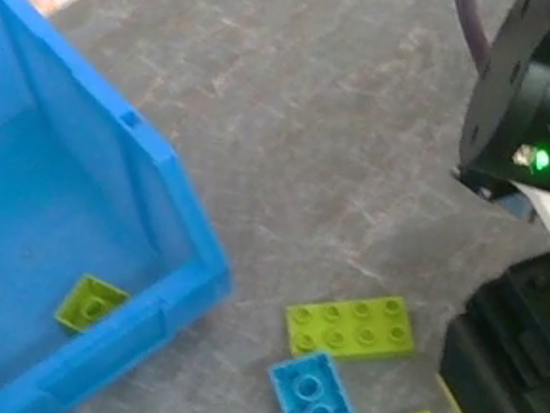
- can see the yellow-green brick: yes
